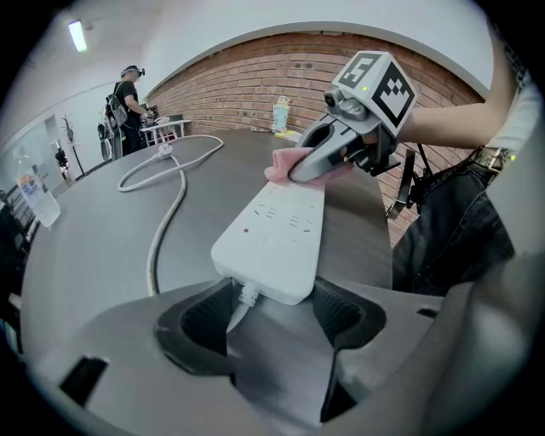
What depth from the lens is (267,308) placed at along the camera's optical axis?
0.307 feet

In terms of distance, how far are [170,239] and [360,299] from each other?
0.178m

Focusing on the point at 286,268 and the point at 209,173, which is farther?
the point at 209,173

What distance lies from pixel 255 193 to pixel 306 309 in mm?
173

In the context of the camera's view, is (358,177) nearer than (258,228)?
No

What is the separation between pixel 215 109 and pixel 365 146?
1.479 m

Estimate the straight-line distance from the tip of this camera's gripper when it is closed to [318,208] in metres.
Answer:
0.092

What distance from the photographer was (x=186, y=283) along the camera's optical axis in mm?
96

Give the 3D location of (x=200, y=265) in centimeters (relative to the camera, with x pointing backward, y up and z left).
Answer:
(-11.1, -4.8, 7.0)

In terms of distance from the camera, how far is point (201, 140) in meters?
0.435

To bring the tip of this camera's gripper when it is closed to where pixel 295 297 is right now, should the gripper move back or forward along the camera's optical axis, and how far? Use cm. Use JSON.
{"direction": "back", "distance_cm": 2.7}

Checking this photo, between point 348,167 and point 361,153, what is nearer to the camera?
point 361,153

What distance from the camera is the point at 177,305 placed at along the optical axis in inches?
1.56

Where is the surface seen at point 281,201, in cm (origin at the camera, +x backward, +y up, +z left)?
(-15.3, 1.8, -1.0)

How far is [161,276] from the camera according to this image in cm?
9.4

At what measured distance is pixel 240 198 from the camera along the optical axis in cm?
19.4

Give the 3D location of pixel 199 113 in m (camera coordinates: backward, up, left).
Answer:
(-1.141, 1.193, 0.850)

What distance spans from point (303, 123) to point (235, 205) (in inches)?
31.60

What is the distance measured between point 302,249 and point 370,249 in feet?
0.387

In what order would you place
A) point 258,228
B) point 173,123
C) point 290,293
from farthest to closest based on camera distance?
point 173,123
point 258,228
point 290,293

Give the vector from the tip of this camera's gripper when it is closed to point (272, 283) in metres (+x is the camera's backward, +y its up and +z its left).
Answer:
(0.025, 0.006, 0.009)

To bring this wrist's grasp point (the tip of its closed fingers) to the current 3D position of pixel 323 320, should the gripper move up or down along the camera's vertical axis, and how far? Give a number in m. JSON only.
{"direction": "down", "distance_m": 0.019}

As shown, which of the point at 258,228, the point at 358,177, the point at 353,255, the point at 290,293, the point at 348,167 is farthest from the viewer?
the point at 358,177

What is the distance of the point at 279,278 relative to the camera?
87 mm

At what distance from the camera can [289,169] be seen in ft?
0.578

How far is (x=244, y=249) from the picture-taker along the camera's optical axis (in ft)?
0.330

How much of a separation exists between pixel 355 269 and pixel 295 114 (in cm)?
90.4
